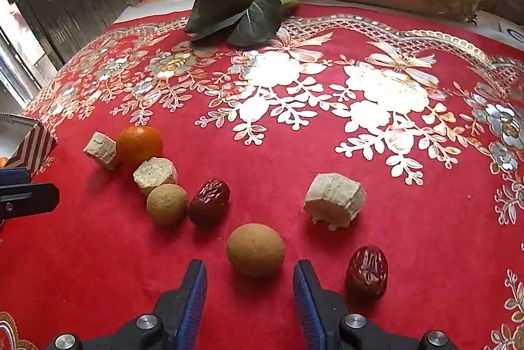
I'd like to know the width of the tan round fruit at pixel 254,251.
roughly 1.1 inches

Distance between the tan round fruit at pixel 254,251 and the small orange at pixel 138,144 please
roughly 4.3 inches

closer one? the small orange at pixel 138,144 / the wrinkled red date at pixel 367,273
the wrinkled red date

